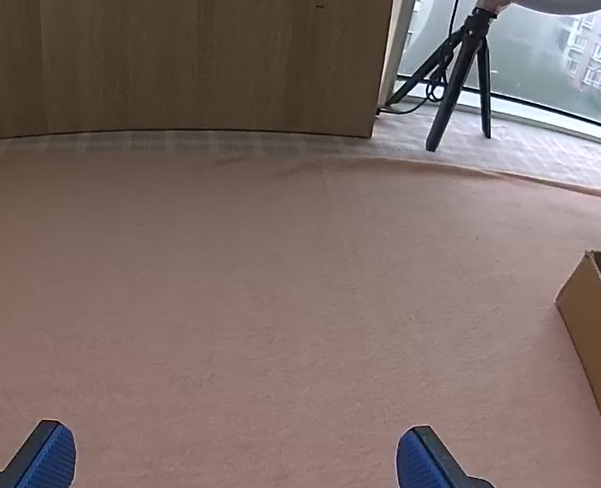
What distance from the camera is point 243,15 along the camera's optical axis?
469mm

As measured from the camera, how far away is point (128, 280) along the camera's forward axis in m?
0.345

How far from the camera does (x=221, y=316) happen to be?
1.101 feet

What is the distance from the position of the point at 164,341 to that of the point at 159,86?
0.309 meters

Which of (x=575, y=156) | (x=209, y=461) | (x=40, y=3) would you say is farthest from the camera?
(x=575, y=156)

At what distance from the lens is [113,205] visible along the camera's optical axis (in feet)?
1.332

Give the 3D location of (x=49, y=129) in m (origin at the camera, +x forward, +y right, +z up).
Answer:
(0.481, -0.282, 0.139)

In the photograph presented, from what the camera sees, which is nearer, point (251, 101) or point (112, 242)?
point (112, 242)

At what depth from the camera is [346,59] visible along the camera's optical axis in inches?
20.48

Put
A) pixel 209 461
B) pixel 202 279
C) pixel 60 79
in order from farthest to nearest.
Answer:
pixel 60 79 → pixel 202 279 → pixel 209 461

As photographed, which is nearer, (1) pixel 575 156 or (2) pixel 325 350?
(2) pixel 325 350

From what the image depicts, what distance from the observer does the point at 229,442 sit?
0.869ft

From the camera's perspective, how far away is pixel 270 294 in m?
0.358

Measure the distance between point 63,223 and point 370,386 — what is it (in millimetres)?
289

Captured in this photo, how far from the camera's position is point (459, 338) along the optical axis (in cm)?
36.0

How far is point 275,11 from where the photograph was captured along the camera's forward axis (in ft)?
1.553

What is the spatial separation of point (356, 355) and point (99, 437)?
0.603ft

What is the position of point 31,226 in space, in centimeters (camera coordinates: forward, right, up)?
(37.0, -23.5, 2.0)

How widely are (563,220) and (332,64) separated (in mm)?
337

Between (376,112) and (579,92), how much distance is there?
47.4cm

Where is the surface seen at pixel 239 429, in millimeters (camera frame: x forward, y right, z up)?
(273, -36, -113)

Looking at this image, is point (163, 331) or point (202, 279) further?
point (202, 279)

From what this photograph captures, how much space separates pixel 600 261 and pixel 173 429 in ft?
1.300
